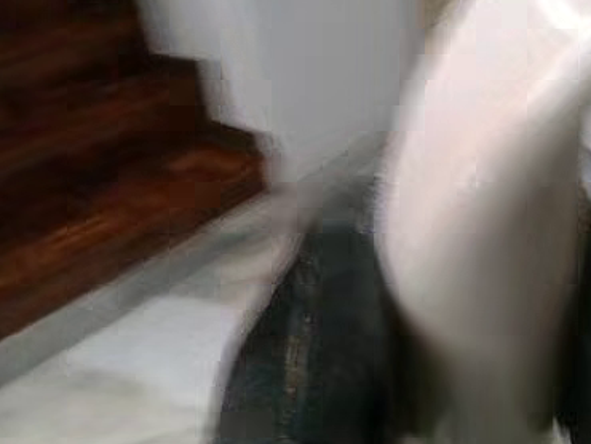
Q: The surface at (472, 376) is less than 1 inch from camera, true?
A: no
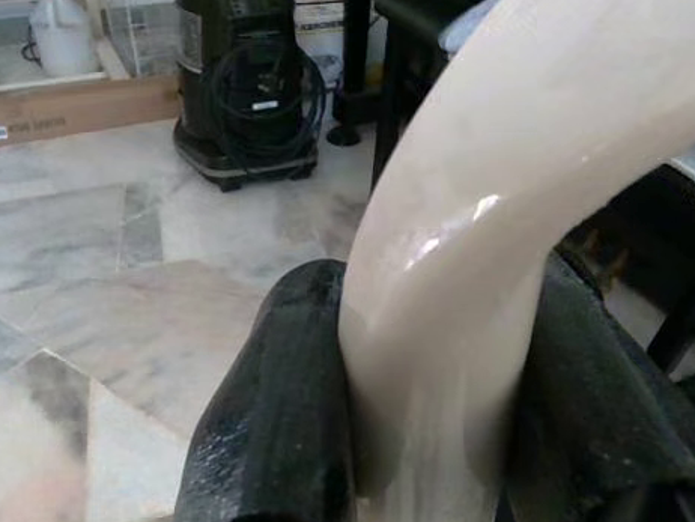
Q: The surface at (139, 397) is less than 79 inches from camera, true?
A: yes
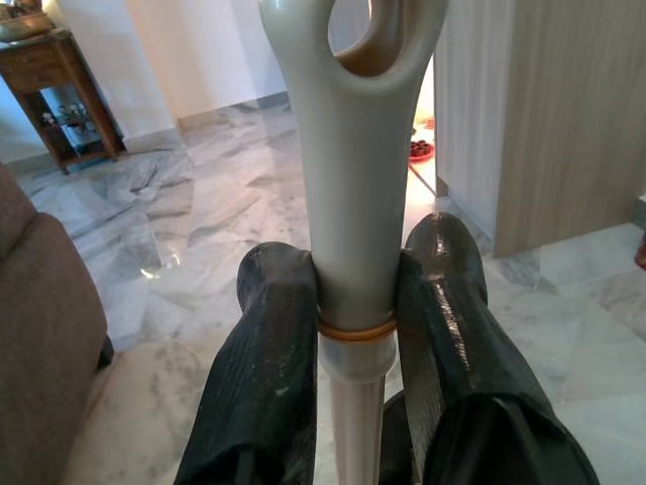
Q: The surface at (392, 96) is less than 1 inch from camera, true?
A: no
